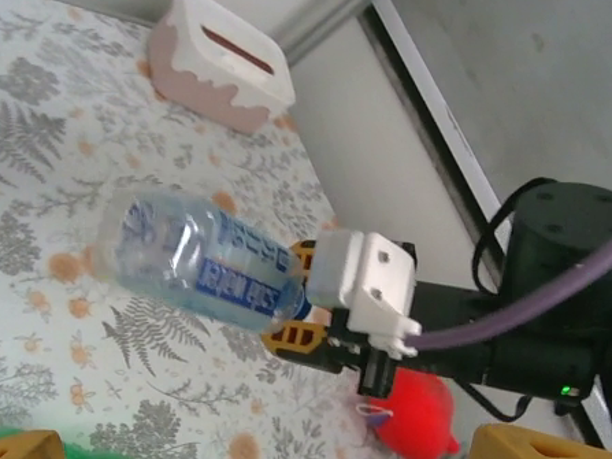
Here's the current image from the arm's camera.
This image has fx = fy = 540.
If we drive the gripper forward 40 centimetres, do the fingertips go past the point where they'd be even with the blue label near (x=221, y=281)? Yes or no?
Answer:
yes
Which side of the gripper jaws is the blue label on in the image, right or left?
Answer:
left
